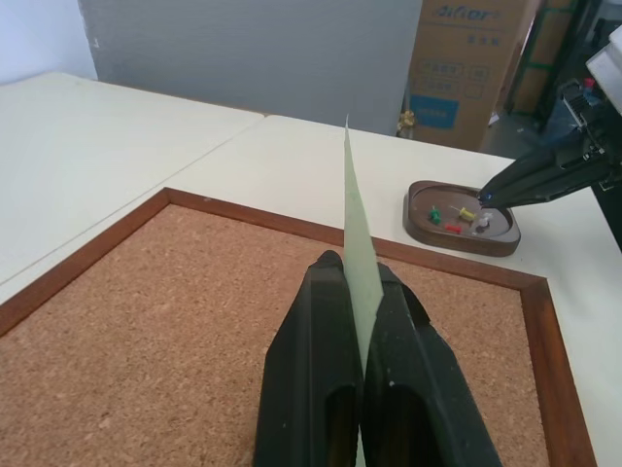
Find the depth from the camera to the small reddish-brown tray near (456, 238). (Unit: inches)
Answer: 11.2 in or so.
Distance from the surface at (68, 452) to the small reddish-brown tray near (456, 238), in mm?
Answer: roughly 259 mm
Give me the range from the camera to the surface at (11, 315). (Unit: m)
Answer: Estimated at 0.198 m.
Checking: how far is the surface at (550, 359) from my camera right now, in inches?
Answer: 7.9 in from the camera.
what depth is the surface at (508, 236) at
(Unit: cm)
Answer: I'd say 29.1 cm.
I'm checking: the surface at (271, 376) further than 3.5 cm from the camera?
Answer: Yes.
